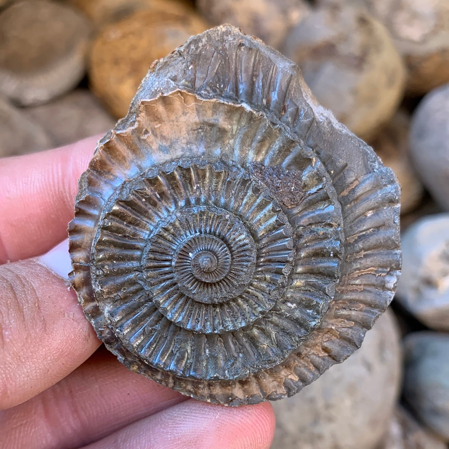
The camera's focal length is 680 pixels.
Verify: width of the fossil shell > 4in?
no
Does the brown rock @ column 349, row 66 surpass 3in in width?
no
